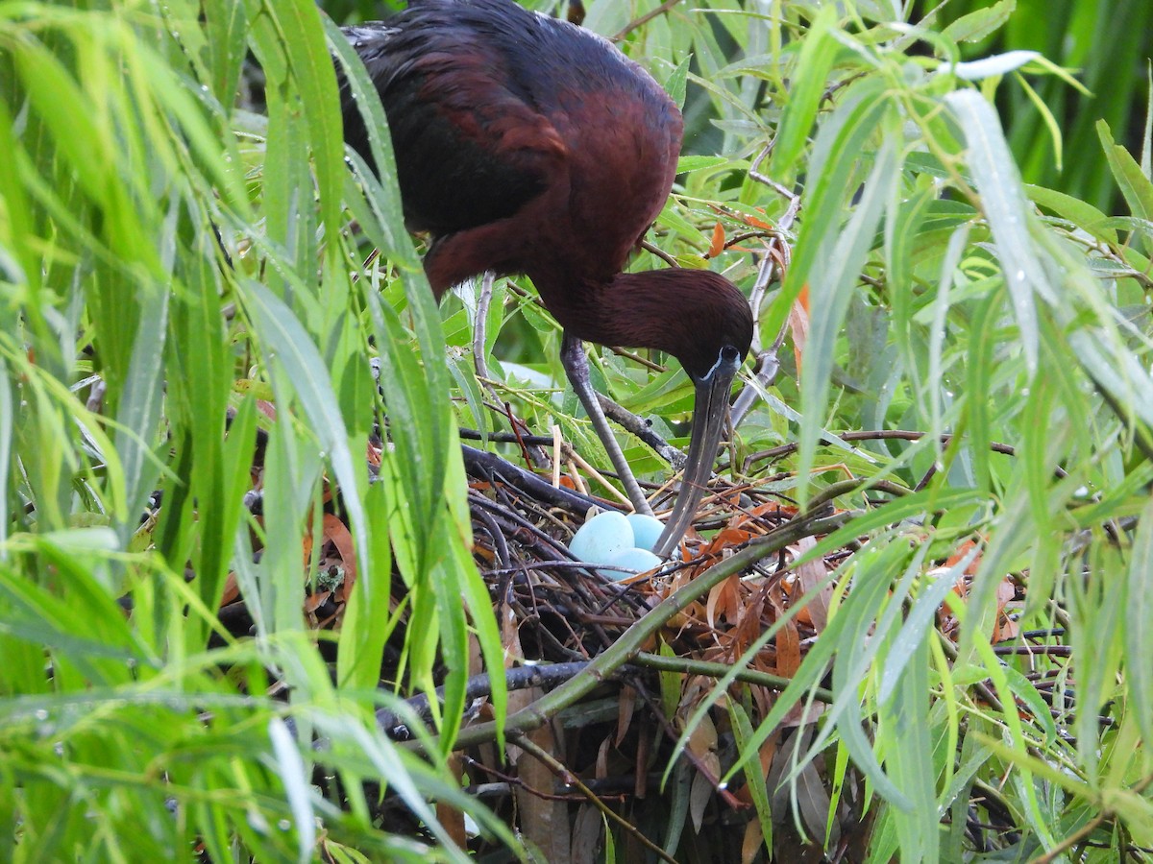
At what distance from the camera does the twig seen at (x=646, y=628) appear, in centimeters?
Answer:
About 114.2 cm
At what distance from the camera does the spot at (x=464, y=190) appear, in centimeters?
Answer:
About 166.7 cm
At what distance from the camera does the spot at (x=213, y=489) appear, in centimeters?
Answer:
About 95.4 cm
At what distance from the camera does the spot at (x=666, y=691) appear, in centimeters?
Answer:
About 119.2 cm
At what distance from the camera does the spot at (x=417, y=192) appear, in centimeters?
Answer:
About 170.1 cm
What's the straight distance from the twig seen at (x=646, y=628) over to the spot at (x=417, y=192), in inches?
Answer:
About 26.6 in
